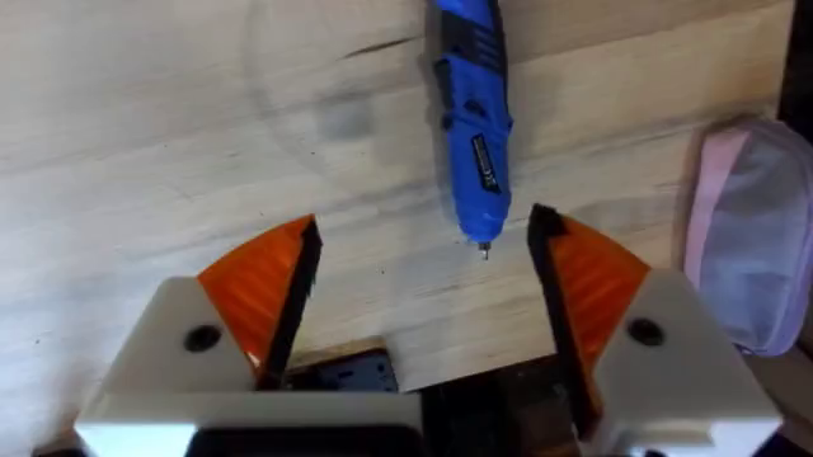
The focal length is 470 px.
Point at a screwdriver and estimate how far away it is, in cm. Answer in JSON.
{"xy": [473, 121], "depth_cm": 34.4}
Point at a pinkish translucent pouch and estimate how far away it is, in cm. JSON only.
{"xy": [750, 235], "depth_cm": 40.5}
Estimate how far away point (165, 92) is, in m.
0.339
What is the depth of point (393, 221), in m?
0.402
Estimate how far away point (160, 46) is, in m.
0.329
